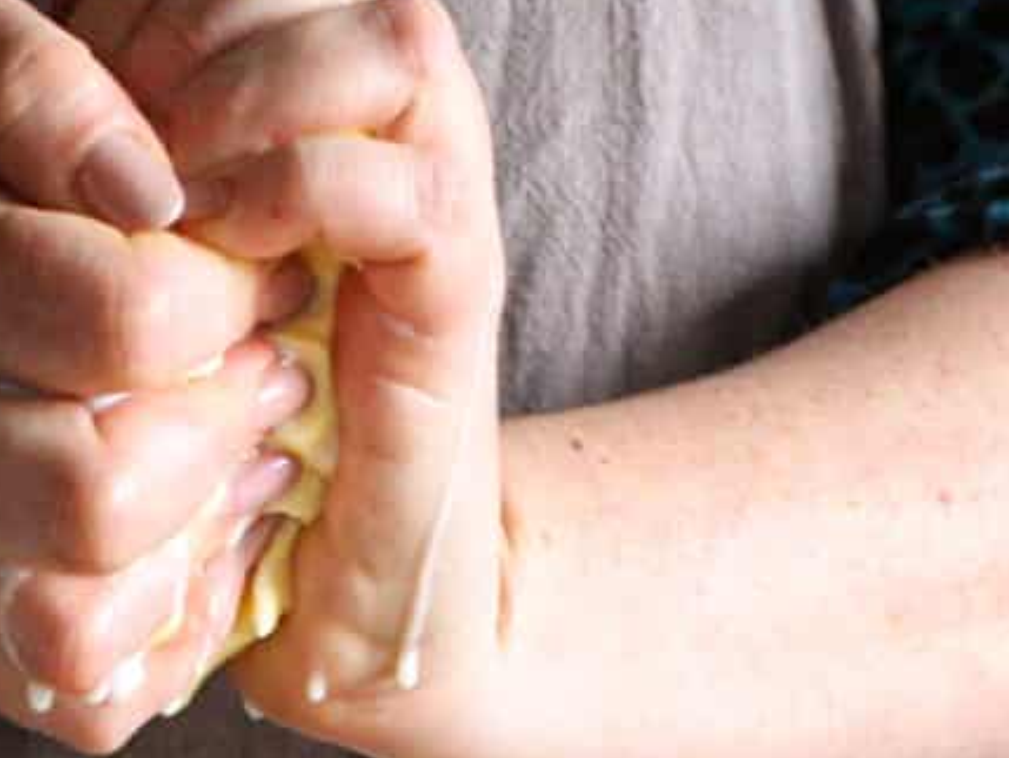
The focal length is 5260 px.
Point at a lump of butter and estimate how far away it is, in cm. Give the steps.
Pixel: (306, 453)
Edge pixels: (224, 665), (335, 260)
Apparent size = √((335 − 224)² + (665 − 260)²) = 420 px
True size ≈ 6.3 cm
Depth = focal length × true size / apparent size = 5260 × 6.3 / 420 = 78.9 cm
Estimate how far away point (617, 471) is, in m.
0.86
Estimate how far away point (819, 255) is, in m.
0.95
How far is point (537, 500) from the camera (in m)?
0.85
